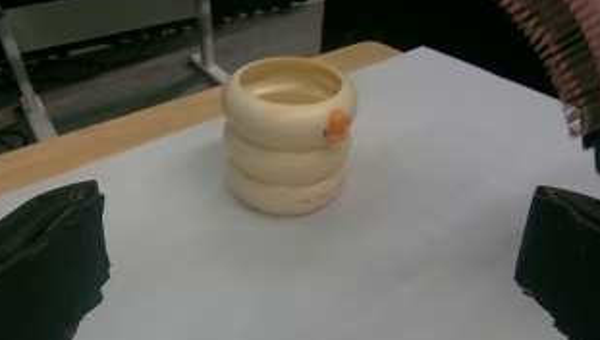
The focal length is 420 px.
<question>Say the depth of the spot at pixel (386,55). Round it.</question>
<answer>Approx. 26 in</answer>
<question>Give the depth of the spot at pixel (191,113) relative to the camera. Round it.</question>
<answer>Approx. 20 in</answer>
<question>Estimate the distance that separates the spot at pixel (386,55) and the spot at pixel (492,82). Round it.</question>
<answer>Approx. 6 in</answer>
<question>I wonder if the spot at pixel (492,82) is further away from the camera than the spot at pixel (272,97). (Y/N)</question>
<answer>Y</answer>
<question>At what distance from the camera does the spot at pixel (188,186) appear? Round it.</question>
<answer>Approx. 14 in</answer>
